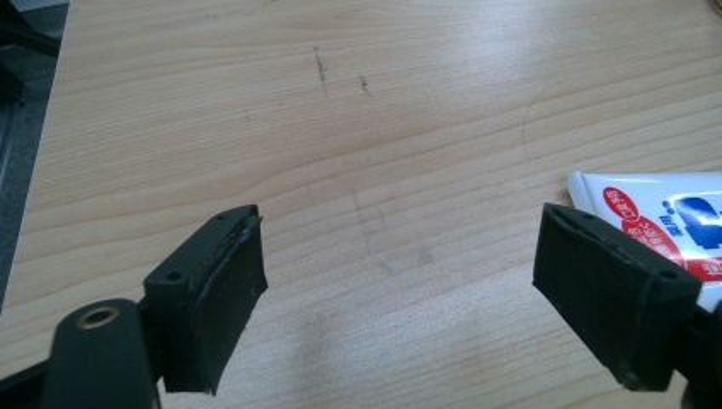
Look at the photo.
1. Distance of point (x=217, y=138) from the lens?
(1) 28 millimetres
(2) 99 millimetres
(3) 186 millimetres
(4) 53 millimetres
(3) 186 millimetres
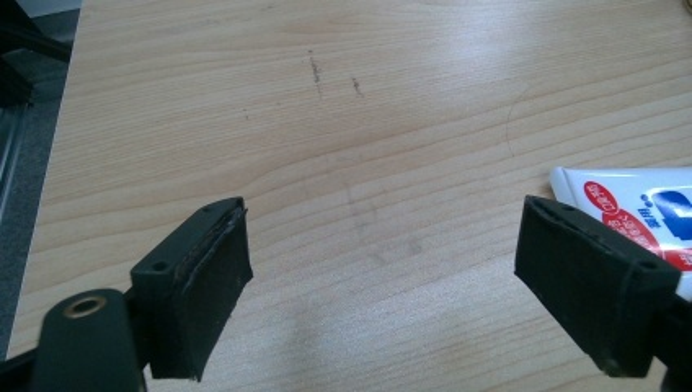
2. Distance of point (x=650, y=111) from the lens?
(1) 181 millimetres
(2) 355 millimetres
(1) 181 millimetres
